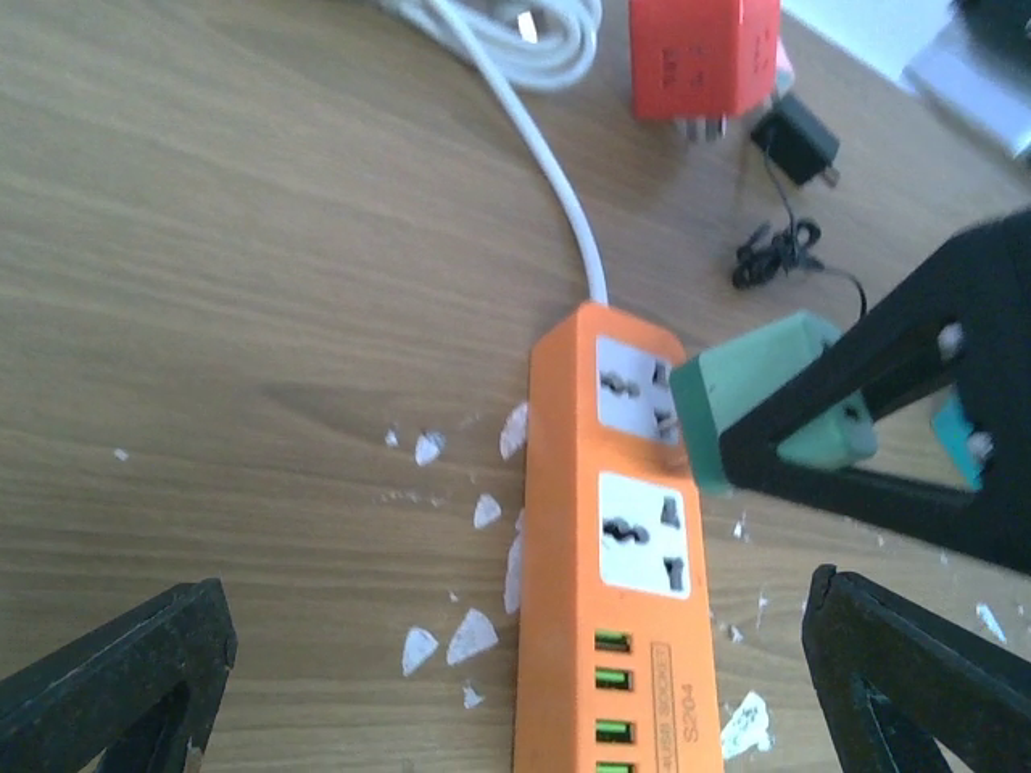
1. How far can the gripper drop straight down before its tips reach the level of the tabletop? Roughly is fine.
I'd estimate 91 mm.
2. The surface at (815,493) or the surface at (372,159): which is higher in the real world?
It's the surface at (815,493).
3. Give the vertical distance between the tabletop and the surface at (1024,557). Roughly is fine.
It's 121 mm up.
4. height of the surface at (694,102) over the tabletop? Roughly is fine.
It's 31 mm up.
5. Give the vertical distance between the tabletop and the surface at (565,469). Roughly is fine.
It's 26 mm up.
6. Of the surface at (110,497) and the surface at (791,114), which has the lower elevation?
It's the surface at (110,497).
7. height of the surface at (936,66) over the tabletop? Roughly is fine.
Its height is 142 mm.
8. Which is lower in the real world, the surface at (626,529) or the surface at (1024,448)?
It's the surface at (626,529).
